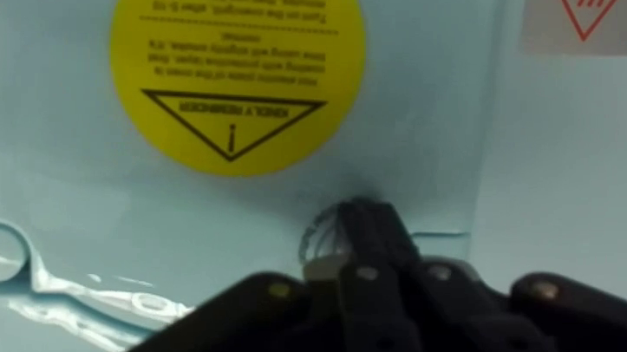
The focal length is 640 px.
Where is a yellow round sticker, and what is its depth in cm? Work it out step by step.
Pixel: (237, 22)
Opposite edges: (110, 46), (363, 46)
Span in pixels = 363 - 110 = 253 px
Real span ≈ 6.4 cm
Distance from the camera = focal length · real span / span in pixels = 640 · 6.4 / 253 = 16.2 cm
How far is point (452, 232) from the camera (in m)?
0.179
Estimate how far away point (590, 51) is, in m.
0.175
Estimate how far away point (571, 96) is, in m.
0.177
